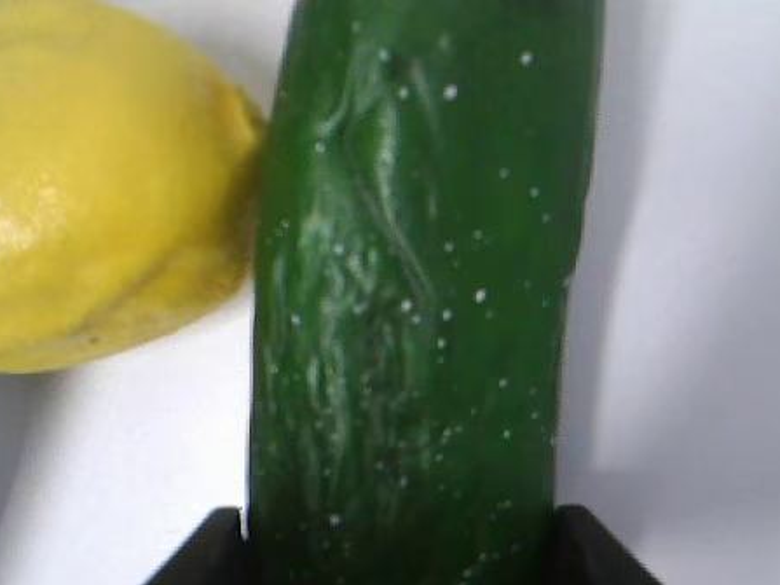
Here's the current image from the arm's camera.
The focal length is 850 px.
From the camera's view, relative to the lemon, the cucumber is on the right.
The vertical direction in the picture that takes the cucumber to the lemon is up.
